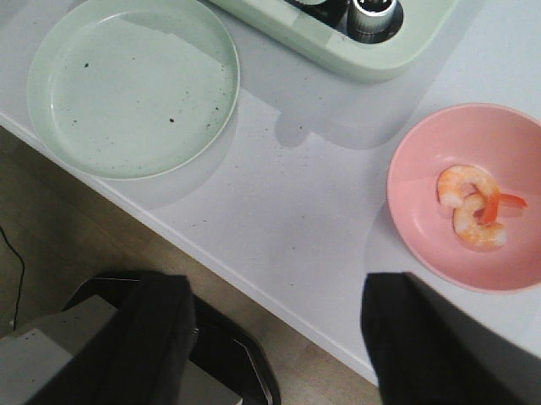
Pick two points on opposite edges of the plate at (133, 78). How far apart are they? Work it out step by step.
True size ≈ 18.4 cm
Opposite edges: (27, 89), (237, 89)
Size in the image = 237 − 27 = 210 px
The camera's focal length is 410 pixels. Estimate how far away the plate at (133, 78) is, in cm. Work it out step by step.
Distance = focal length × true size / size in the image = 410 × 18.4 / 210 = 35.9 cm
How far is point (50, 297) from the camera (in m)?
1.129
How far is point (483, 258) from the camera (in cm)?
32.4
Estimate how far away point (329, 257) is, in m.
0.336
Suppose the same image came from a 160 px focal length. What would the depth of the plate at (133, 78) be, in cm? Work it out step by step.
Distance = focal length × true size / size in the image = 160 × 18.4 / 210 = 14.0 cm
